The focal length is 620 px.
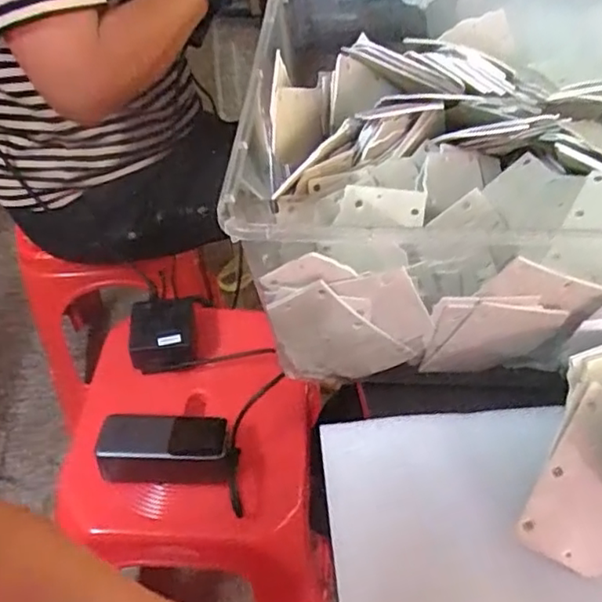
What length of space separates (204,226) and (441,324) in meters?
0.599

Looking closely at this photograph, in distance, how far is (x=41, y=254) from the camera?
94.0 centimetres

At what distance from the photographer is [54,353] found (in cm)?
114.4

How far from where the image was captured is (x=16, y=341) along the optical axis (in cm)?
144.9

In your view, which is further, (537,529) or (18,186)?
(18,186)

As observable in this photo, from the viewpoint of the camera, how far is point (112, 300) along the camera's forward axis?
137.5 cm

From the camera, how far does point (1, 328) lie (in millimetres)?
1470

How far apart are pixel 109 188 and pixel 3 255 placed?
3.248 ft

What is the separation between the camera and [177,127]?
0.873 meters

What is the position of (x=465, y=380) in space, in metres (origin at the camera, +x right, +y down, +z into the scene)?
(0.103, 0.050, 0.390)

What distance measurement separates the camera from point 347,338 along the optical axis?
1.164 ft

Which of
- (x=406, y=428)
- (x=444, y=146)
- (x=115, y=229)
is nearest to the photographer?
(x=406, y=428)

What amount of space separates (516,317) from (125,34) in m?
0.523

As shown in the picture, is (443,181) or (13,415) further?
(13,415)

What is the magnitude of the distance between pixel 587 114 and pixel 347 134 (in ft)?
0.617

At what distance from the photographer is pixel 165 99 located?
0.827 m

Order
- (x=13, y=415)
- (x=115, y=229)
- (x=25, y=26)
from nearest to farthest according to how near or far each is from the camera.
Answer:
(x=25, y=26)
(x=115, y=229)
(x=13, y=415)

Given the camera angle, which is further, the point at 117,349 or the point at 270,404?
the point at 117,349

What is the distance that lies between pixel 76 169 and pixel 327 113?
0.446m

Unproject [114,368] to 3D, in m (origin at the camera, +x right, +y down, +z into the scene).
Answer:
(-0.230, 0.083, 0.766)

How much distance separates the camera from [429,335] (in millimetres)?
353

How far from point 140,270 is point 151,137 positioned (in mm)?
211

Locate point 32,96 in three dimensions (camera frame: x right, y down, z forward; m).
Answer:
(-0.312, -0.238, 0.723)
